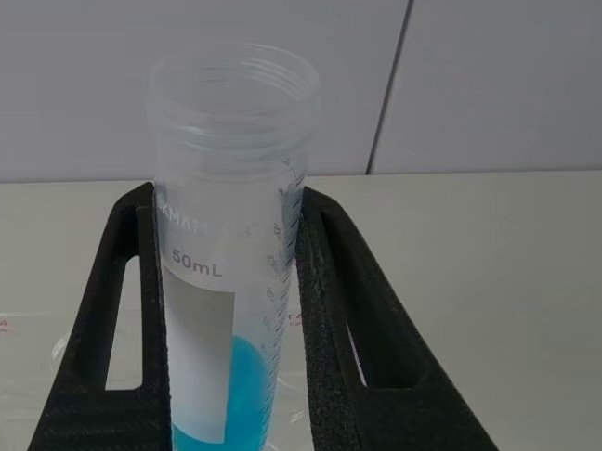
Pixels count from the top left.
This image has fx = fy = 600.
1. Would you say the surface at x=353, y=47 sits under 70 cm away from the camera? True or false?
true
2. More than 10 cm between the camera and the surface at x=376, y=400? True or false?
false
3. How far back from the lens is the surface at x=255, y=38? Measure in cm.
approximately 34.9 cm
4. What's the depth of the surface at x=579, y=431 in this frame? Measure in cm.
approximately 30.3 cm
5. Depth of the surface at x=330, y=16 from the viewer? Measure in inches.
approximately 13.8 in
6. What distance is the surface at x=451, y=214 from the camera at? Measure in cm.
approximately 41.2 cm
